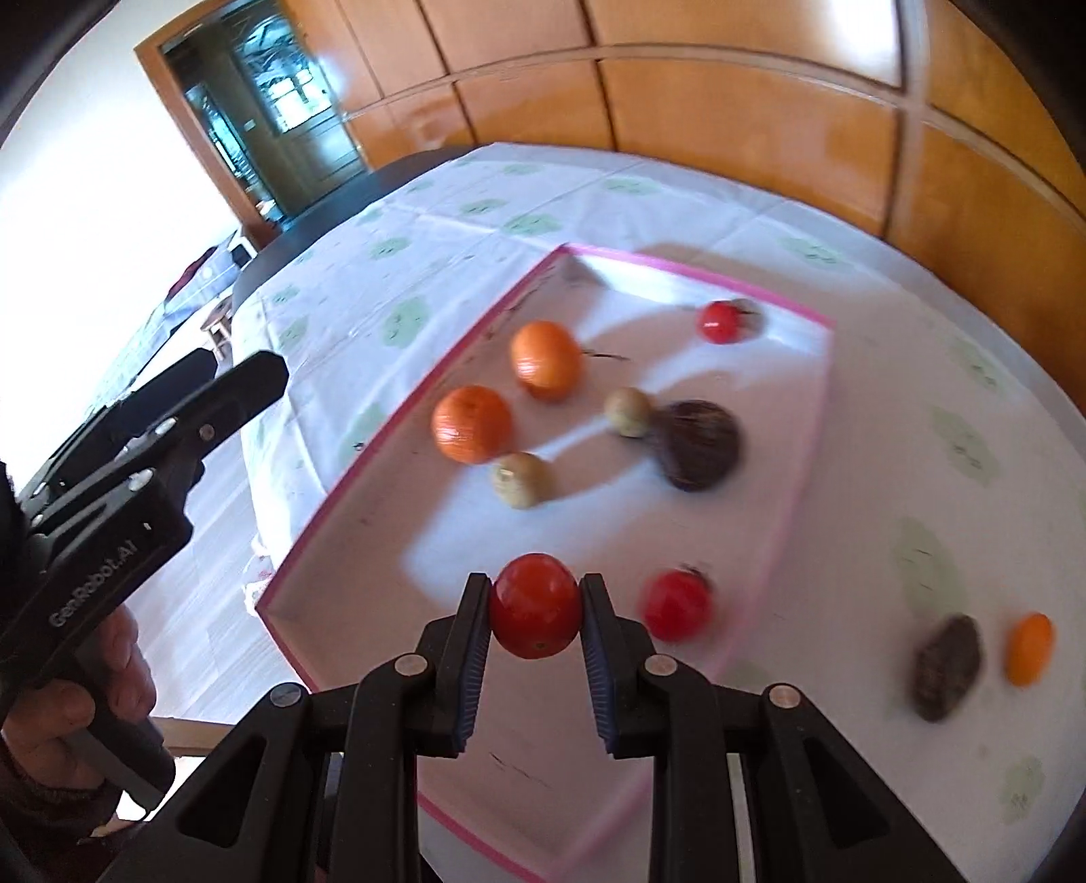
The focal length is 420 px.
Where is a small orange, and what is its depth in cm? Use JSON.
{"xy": [473, 421], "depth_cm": 18.8}
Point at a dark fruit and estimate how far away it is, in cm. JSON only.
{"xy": [696, 437], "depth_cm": 16.8}
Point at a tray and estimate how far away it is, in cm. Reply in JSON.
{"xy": [386, 556], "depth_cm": 20.2}
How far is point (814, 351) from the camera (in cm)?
19.5
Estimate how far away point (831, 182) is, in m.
0.26
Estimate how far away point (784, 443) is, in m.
0.18
